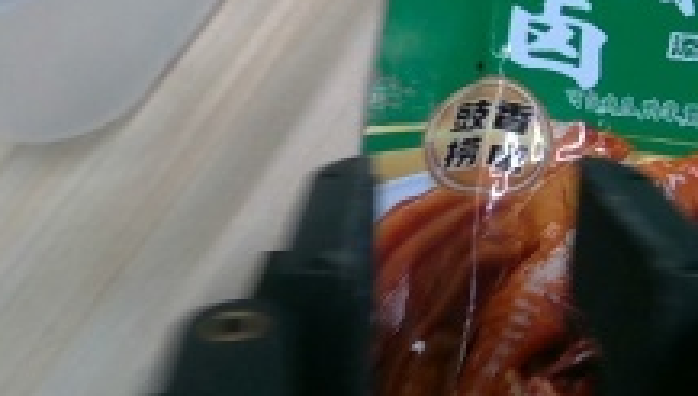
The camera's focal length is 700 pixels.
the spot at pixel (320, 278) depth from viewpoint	3.0 inches
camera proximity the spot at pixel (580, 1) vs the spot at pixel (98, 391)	the spot at pixel (98, 391)
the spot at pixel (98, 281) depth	5.3 inches
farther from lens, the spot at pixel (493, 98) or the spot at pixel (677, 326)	the spot at pixel (493, 98)
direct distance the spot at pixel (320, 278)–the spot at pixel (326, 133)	3.0 inches
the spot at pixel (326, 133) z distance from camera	5.8 inches
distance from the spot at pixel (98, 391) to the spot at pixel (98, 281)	0.8 inches
